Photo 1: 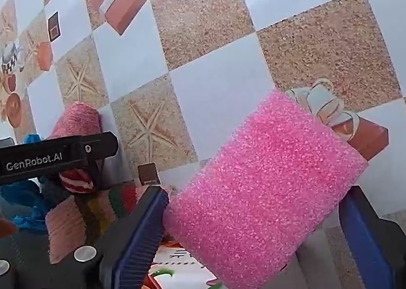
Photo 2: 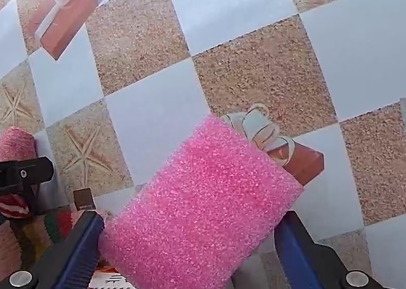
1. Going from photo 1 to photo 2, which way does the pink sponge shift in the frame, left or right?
Left.
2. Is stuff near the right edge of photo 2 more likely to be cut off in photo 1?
Yes.
